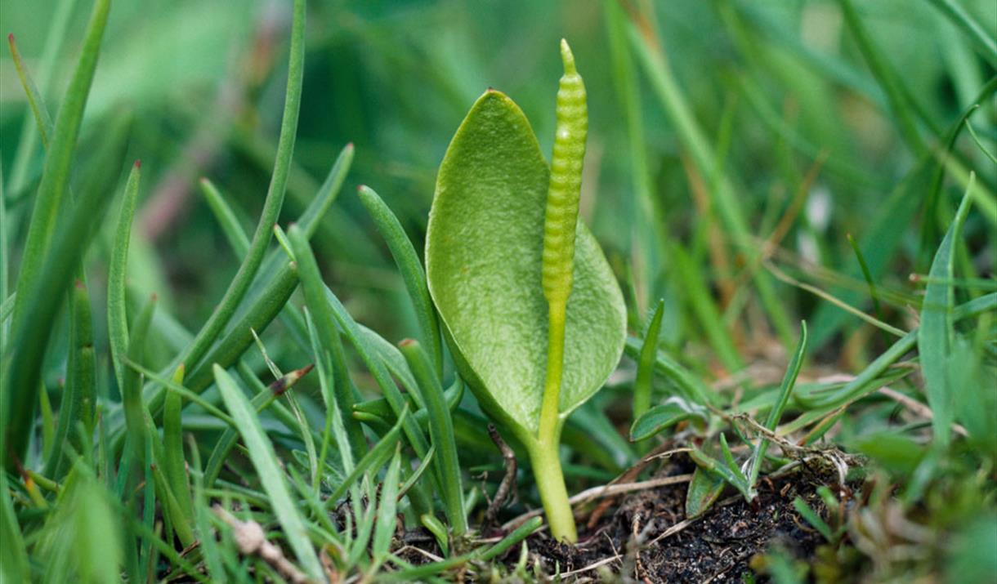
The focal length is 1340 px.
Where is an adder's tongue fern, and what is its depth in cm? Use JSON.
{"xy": [561, 278], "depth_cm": 22.8}
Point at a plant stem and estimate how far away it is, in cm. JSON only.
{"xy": [552, 434], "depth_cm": 23.5}
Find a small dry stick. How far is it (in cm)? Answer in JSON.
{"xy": [506, 479], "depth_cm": 23.7}
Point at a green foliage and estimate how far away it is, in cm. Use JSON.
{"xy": [510, 273], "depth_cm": 23.9}
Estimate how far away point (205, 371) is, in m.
0.236
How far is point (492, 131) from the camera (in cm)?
22.7
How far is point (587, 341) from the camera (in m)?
0.242
